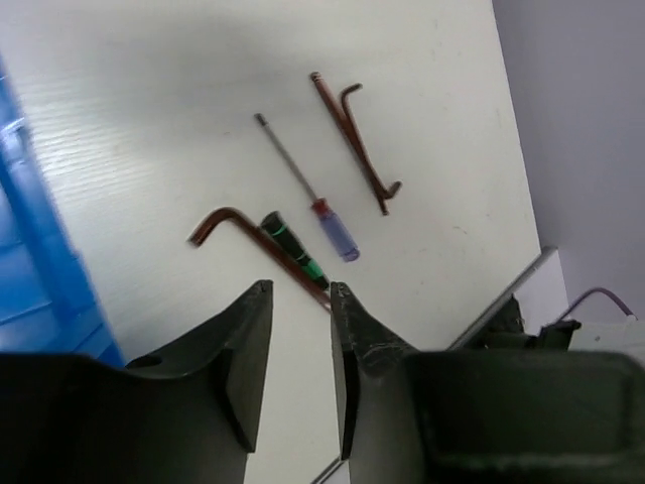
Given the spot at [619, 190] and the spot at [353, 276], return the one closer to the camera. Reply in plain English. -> Of the spot at [619, 190] and the spot at [353, 276], the lower depth value goes to the spot at [353, 276].
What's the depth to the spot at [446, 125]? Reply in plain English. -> The image puts the spot at [446, 125] at a depth of 535 mm.
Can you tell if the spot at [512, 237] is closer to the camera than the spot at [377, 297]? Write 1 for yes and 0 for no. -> 0
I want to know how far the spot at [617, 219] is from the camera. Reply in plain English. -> From the viewpoint of this photo, the spot at [617, 219] is 659 mm away.
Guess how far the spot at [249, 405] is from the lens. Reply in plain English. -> The range from the camera to the spot at [249, 405] is 100 mm.
